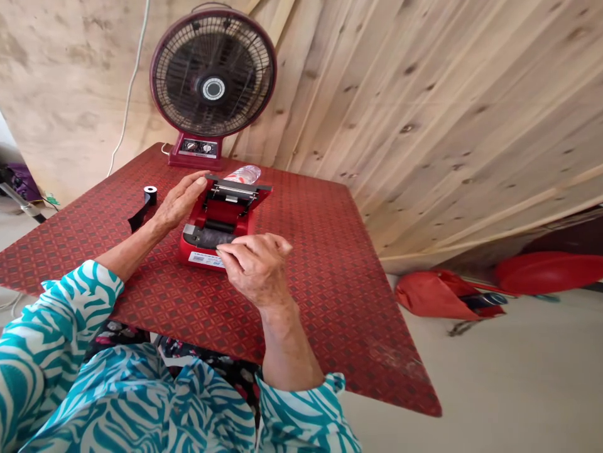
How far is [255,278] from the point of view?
0.806ft

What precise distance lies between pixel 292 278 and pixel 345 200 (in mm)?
447

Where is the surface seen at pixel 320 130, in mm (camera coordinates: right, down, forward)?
(58, -461, 856)

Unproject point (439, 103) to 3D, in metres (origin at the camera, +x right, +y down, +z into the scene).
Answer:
(0.382, -0.512, 0.917)

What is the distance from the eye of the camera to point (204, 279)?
33.2 cm

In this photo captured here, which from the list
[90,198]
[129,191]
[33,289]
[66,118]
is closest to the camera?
[33,289]

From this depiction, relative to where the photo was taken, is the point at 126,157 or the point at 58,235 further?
the point at 126,157

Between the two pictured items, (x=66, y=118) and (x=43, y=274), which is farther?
(x=66, y=118)

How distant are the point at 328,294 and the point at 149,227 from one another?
374 mm

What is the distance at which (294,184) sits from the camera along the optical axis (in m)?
0.74

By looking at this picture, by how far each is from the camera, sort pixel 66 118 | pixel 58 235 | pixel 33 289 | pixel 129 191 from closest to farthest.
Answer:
1. pixel 33 289
2. pixel 58 235
3. pixel 129 191
4. pixel 66 118

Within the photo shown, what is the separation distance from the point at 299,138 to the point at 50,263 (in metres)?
0.93

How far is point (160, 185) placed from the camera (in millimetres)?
447

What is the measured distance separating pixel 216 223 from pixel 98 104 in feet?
2.75

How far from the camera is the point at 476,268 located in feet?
7.91

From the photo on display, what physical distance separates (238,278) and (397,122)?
94.0 cm

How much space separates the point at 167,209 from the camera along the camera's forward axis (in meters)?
0.25

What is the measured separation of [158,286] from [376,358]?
1.227ft

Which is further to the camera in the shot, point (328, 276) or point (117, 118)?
point (117, 118)

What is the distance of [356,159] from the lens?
1002 millimetres

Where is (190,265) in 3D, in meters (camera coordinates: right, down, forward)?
(-0.187, 0.099, 0.333)

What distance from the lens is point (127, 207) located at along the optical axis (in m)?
0.34

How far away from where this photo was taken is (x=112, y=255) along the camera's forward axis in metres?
0.20
